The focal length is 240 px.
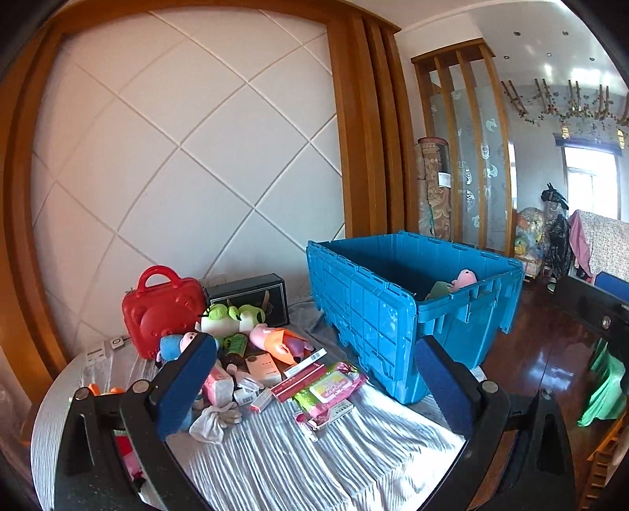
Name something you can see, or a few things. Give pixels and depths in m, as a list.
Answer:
- wipes pack (330, 383): 0.540 m
- pink-orange plush (275, 340): 0.597 m
- white rag (214, 422): 0.418 m
- red-and-white box (301, 375): 0.548 m
- grey striped cloth (298, 452): 0.374 m
- pink pig plush (464, 276): 0.566 m

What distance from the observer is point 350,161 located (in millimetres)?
1038

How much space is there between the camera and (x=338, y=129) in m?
1.092

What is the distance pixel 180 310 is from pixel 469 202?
1796 millimetres

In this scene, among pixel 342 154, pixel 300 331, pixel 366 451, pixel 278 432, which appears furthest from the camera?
pixel 342 154

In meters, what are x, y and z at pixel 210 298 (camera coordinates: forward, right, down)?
(0.729, -0.333, 0.104)

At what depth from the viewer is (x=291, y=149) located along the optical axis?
1002 millimetres

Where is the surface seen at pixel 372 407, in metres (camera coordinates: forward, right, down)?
(0.478, 0.136, 0.325)

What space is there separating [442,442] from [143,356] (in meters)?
0.865

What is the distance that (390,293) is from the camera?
15.03 inches

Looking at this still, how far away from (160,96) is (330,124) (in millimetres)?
822

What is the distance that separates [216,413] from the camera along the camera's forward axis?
0.437m

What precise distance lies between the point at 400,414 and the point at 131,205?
108.1 centimetres

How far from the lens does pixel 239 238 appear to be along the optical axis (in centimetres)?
97.2

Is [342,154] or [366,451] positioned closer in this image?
[366,451]

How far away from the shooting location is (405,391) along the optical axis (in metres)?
0.432

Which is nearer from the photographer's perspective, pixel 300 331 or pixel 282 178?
pixel 300 331

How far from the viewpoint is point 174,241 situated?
2.738 feet
